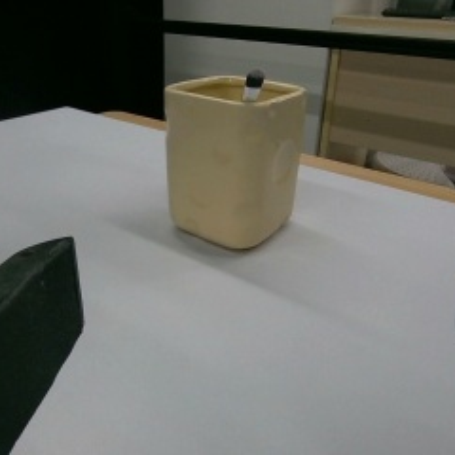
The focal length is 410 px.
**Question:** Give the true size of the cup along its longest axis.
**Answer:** 14 centimetres

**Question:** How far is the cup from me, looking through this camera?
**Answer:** 26 centimetres

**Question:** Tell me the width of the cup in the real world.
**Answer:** 10 centimetres

